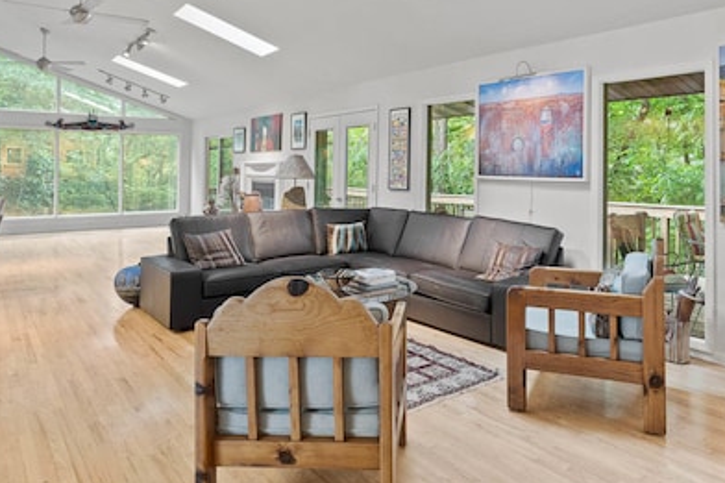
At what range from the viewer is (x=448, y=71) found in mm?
5430

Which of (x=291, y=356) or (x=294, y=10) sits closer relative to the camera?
(x=291, y=356)

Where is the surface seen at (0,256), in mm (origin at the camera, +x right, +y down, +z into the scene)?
(-4989, 150, 8345)

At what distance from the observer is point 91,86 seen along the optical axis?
11187 millimetres

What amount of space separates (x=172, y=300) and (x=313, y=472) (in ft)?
8.14

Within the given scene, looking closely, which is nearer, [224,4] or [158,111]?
[224,4]

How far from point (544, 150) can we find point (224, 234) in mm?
2951

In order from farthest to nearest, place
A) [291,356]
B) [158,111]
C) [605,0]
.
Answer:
[158,111]
[605,0]
[291,356]

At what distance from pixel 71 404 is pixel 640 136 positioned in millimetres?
4111

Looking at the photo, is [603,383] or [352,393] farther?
[603,383]

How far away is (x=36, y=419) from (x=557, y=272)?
2981 millimetres

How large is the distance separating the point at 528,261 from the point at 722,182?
147 cm

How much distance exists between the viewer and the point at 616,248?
423 centimetres

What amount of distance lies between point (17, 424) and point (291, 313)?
6.57ft

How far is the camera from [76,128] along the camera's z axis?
10.9m

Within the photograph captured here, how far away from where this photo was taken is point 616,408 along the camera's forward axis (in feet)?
9.69

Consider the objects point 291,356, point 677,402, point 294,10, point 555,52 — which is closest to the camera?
point 291,356

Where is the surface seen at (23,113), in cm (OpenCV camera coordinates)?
(-618, -241, 1070)

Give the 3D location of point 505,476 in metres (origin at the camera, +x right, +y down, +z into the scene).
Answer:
(0.61, 0.98, 2.36)

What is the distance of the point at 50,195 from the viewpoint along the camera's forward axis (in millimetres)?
11034

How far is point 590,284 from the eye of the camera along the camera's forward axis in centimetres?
336

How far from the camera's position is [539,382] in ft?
11.0

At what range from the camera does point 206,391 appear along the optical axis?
2.00m
